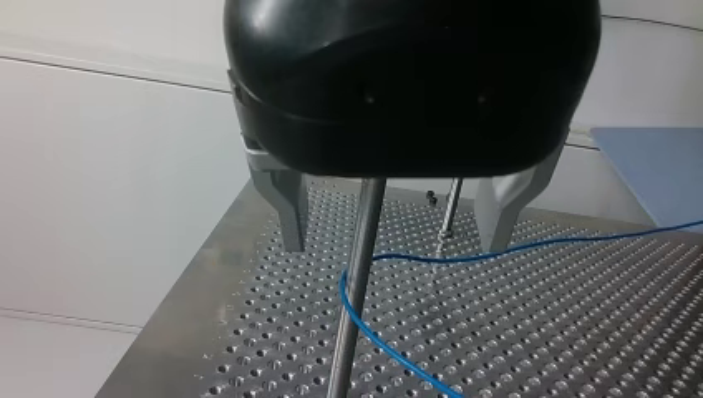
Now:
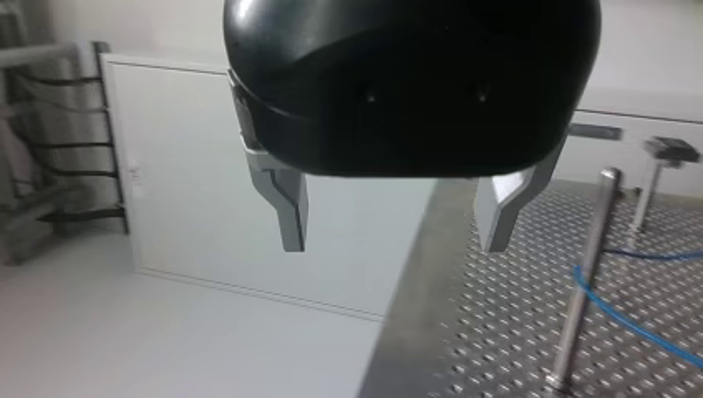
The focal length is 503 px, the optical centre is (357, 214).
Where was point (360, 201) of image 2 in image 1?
[184, 203]
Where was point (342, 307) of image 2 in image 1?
hidden
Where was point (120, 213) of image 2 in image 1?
out of view
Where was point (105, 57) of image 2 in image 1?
out of view
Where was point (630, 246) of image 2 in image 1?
[436, 251]
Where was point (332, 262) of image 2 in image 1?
[151, 272]
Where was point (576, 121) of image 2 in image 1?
hidden
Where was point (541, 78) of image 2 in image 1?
on the gripper
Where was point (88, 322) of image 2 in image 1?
out of view
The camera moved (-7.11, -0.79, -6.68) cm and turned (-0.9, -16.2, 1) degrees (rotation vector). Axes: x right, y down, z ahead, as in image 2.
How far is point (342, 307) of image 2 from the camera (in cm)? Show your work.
Match in image 1: hidden, so can't triangulate
Depth ≈ 154.3 cm
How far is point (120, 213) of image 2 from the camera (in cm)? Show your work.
Match in image 1: out of view, so can't triangulate
Depth ≈ 186.7 cm
